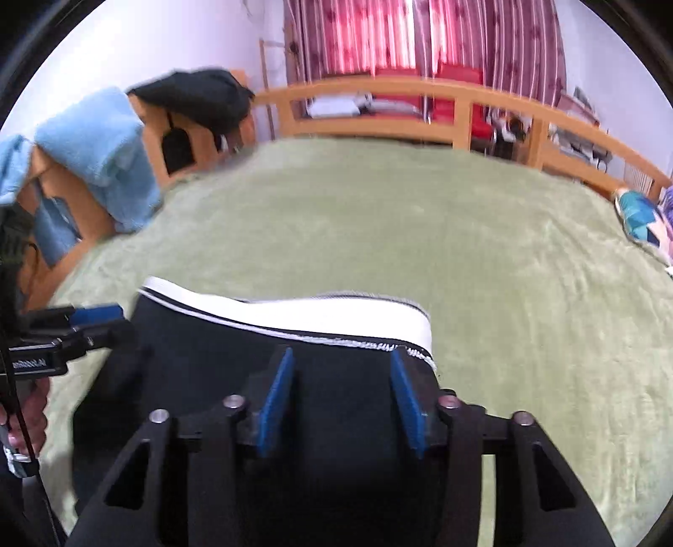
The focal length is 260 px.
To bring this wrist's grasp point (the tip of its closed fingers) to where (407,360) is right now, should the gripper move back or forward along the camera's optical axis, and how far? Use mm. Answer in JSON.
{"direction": "back", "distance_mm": 25}

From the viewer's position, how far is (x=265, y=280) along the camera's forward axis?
1.105ft

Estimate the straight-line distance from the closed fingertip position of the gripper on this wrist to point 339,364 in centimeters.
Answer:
1.1

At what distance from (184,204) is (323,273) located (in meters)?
0.544

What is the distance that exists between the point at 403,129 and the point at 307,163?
34.9cm

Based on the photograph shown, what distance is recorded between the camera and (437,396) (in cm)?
8.0

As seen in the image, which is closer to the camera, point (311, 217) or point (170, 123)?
point (311, 217)

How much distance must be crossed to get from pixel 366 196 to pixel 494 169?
43.2cm

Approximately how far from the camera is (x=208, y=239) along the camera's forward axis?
43.8cm

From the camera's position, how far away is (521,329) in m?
0.242

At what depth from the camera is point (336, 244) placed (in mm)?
385

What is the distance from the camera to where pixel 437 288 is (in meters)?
0.300

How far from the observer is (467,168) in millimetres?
605

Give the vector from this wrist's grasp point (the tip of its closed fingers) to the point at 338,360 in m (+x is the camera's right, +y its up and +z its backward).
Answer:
(-0.003, -0.004, -0.010)

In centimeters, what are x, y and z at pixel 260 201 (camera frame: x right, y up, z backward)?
(-18.1, 18.8, -53.6)

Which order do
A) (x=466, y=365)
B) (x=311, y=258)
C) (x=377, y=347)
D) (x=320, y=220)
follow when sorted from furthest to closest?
(x=320, y=220) > (x=311, y=258) > (x=466, y=365) > (x=377, y=347)

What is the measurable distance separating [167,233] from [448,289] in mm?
570

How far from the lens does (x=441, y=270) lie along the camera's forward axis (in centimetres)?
32.4

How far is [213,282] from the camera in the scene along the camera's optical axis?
34.1cm

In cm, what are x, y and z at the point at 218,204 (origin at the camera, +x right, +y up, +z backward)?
(-30.0, 19.8, -56.0)

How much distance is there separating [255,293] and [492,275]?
314 mm

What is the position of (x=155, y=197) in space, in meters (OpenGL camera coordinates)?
(-0.526, 0.250, -0.563)

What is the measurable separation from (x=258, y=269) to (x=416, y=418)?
12.73 inches

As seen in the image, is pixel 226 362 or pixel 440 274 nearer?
pixel 226 362

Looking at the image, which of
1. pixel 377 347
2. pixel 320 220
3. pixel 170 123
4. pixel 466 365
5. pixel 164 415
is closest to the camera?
pixel 164 415

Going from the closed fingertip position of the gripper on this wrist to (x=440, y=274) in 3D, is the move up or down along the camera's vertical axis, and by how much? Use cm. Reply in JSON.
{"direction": "up", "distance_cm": 5.1}
